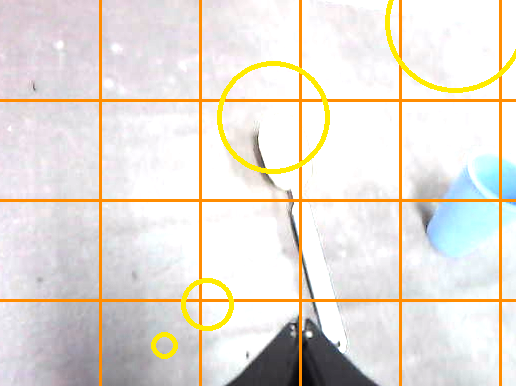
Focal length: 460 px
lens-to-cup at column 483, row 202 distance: 456 mm
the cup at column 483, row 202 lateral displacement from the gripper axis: 181 mm to the right
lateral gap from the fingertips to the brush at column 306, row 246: 6 mm to the right
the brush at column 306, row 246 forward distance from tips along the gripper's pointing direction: 326 mm
